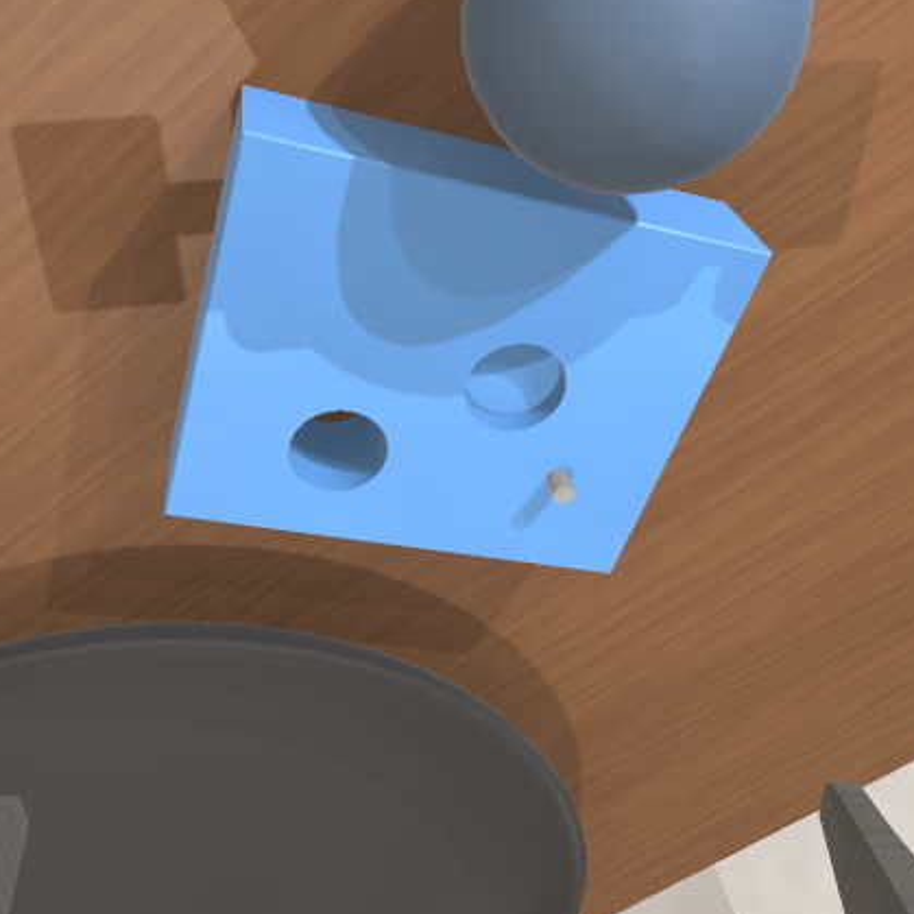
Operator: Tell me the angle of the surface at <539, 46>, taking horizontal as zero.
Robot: 49 degrees
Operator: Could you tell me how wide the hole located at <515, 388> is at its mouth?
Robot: 0.8 inches
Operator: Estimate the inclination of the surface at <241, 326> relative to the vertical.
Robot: 90 degrees
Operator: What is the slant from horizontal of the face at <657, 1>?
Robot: 23 degrees
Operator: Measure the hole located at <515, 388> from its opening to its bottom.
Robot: 0.2 inches
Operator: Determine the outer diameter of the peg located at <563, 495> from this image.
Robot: 0.2 inches
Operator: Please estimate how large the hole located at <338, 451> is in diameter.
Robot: 0.8 inches
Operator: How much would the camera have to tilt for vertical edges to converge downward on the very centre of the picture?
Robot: 38 degrees
